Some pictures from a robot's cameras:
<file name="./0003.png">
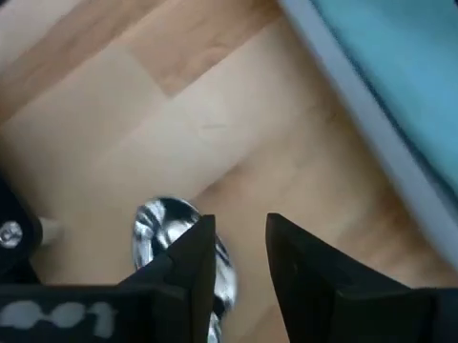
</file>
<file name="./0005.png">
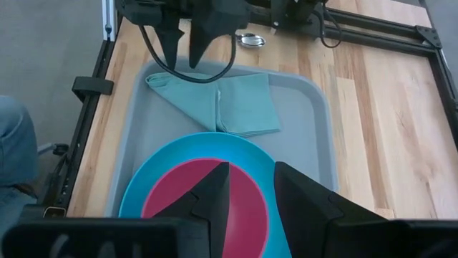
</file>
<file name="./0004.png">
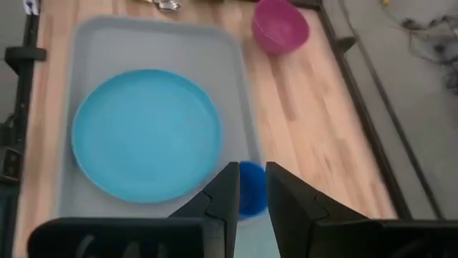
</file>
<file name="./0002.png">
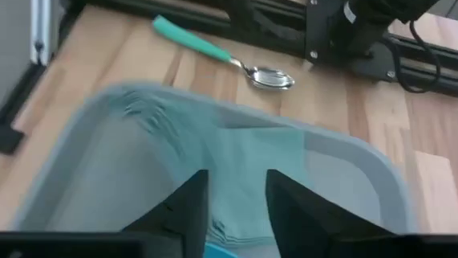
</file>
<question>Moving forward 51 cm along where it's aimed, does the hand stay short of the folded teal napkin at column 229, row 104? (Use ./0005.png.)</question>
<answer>no</answer>
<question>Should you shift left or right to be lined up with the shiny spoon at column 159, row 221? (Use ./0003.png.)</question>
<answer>left</answer>
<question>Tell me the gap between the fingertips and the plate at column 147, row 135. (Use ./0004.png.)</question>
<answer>~36.0 cm</answer>
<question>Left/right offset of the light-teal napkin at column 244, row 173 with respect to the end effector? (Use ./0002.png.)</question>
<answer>2.3 cm to the right</answer>
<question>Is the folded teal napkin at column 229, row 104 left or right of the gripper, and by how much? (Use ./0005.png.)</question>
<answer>1.2 cm to the left</answer>
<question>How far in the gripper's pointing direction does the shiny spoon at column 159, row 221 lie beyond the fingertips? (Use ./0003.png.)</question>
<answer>~1.2 cm</answer>
